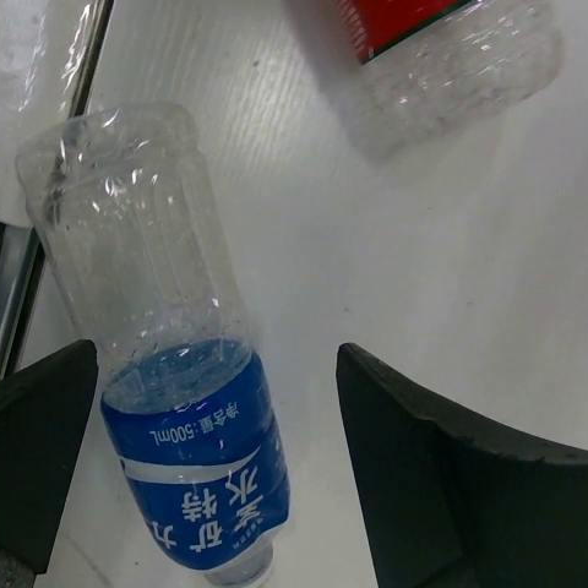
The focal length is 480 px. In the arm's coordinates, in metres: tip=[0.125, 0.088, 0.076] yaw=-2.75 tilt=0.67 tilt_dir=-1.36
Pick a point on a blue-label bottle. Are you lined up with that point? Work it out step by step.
Blue-label bottle: pixel (167, 369)
Where the gripper would land if lowered straight down: (198, 301)
Offset right in the picture ≈ -0.014 m
Offset up in the picture ≈ -0.017 m
Picture right, in the arm's axes = (cos(yaw), sin(yaw)) = (cos(-2.75), sin(-2.75)) = (-0.924, -0.382)
Picture up, in the arm's axes = (-sin(yaw), cos(yaw)) = (0.382, -0.924)
Move = offset right * picture right + offset up * picture up = -0.014 * (-0.924, -0.382) + (-0.017) * (0.382, -0.924) = (0.006, 0.021) m
Goal = tip + move = (0.125, 0.088) + (0.006, 0.021) = (0.131, 0.109) m
Length of the move = sqrt(0.006^2 + 0.021^2) = 0.022 m
Lined up (within 0.02 m)? 0.022 >= 0.02, so no
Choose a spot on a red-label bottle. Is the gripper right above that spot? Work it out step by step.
Red-label bottle: pixel (442, 50)
Where the gripper would land if lowered straight down: (198, 301)
Offset right in the picture ≈ 0.106 m
Offset up in the picture ≈ 0.109 m
Picture right, in the arm's axes = (cos(yaw), sin(yaw)) = (cos(-2.75), sin(-2.75)) = (-0.924, -0.382)
Picture up, in the arm's axes = (-sin(yaw), cos(yaw)) = (0.382, -0.924)
Move = offset right * picture right + offset up * picture up = 0.106 * (-0.924, -0.382) + 0.109 * (0.382, -0.924) = (-0.056, -0.141) m
Goal = tip + move = (0.125, 0.088) + (-0.056, -0.141) = (0.069, -0.053) m
Length of the move = sqrt((-0.056)^2 + (-0.141)^2) = 0.152 m
Lined up (within 0.02 m)? 0.152 >= 0.02, so no
